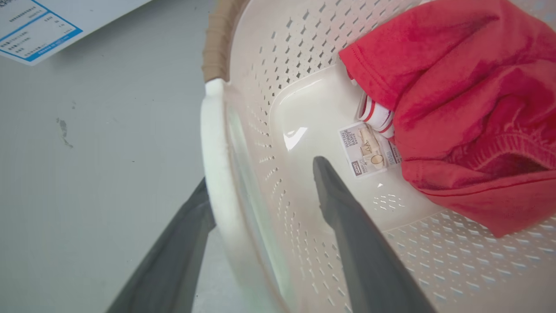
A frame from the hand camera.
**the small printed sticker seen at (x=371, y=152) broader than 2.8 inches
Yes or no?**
no

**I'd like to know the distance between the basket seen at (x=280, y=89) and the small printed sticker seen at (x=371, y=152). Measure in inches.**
They're about 5.3 inches apart.

